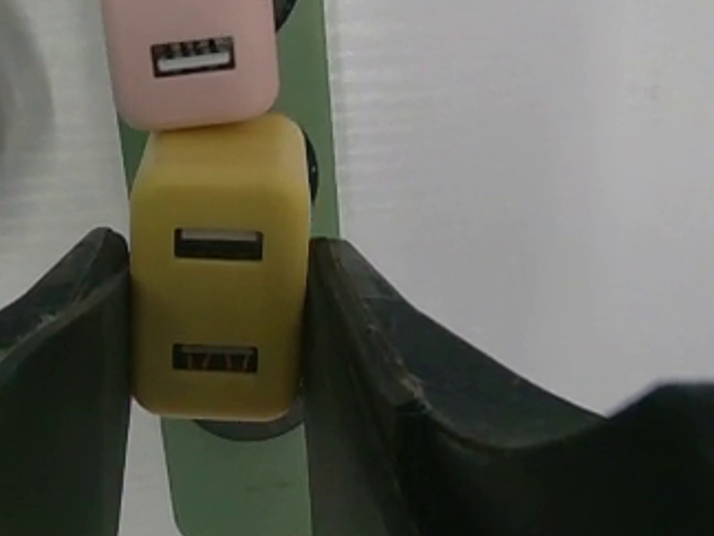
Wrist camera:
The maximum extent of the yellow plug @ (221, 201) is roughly 4.4 cm.
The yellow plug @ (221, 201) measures 2.5 cm across.
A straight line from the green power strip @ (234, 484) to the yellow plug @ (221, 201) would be 10.9 cm long.
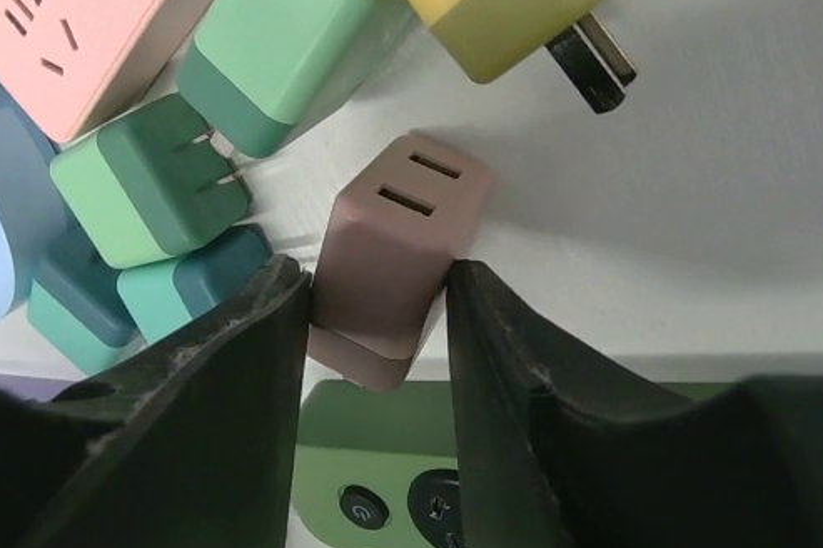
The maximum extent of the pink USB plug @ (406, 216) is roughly 5.7 cm.
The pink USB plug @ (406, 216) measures 2.6 cm across.
